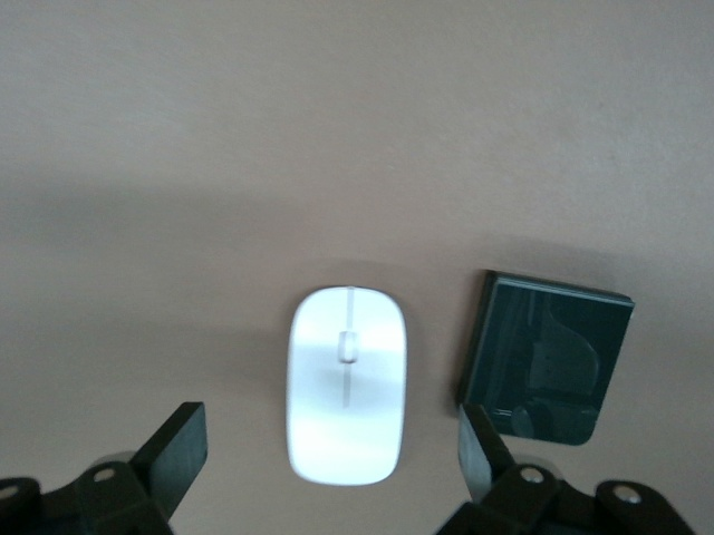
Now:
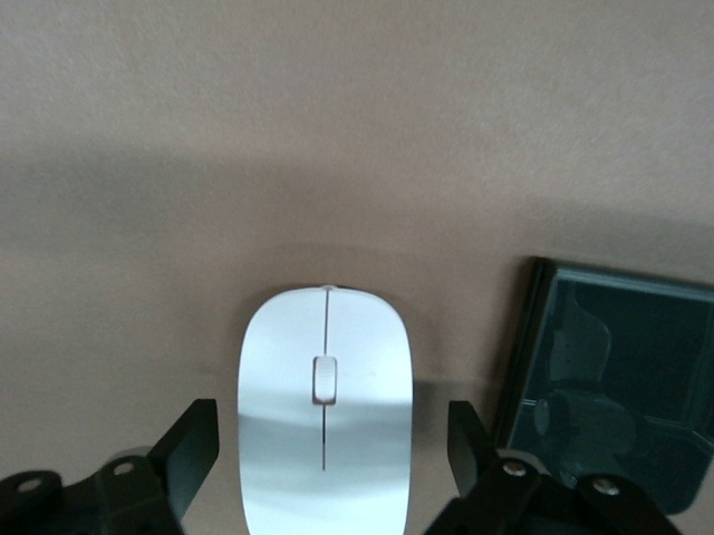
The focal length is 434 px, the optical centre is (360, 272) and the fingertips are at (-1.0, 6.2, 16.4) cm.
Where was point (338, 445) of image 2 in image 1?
[355, 391]
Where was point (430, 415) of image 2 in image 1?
[416, 375]
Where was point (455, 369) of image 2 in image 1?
[433, 345]
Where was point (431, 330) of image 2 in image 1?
[418, 318]
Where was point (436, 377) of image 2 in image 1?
[420, 349]
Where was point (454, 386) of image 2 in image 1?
[432, 356]
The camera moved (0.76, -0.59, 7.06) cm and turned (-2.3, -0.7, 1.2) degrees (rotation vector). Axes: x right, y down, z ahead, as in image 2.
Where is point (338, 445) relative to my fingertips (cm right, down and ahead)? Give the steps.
In image 1: (355, 391)
Lens distortion: small
Corrected for the turn = (355, 391) rotated by (2.3, 0.7, -1.2) degrees = (363, 372)
Shift in y = 372 - 445 = -73 px
Pixels from centre = 372 - 272 = 100 px
Depth = (focal length * move down - pixels from centre * move ahead) / shift = (434 * (-0.59) - 100 * 7.06) / (-73) = (-256.06 - 706) / (-73) = -962.06 / (-73) = 13.2 cm
Right of the camera = (x - centre x) * depth / focal length = (338 - 360) * 13.2 / 434 = -0.7 cm
Down from the camera = (y - centre y) * depth / focal length = (445 - 272) * 13.2 / 434 = 5.3 cm
Offset = (right, down, depth) - fingertips = (-0.7, 5.3, 13.2) - (-1.0, 6.2, 16.4) = (0.3, -0.9, -3.2) cm
If I closed now, would that point be between the fingertips? maybe
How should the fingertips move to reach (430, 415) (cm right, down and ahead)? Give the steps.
In image 1: (416, 375)
Lens distortion: small
Corrected for the turn = (416, 375) rotated by (2.3, 0.7, -1.2) degrees = (423, 356)
Shift in y = 356 - 415 = -59 px
Pixels from centre = 356 - 272 = 84 px
Depth = (focal length * move down - pixels from centre * move ahead) / shift = (434 * (-0.59) - 84 * 7.06) / (-59) = (-256.06 - 593.04) / (-59) = -849.1 / (-59) = 14.4 cm
Right of the camera = (x - centre x) * depth / focal length = (430 - 360) * 14.4 / 434 = 2.3 cm
Down from the camera = (y - centre y) * depth / focal length = (415 - 272) * 14.4 / 434 = 4.7 cm
Offset = (right, down, depth) - fingertips = (2.3, 4.7, 14.4) - (-1.0, 6.2, 16.4) = (3.3, -1.5, -2.0) cm
If I closed now, would that point be between the fingertips? maybe
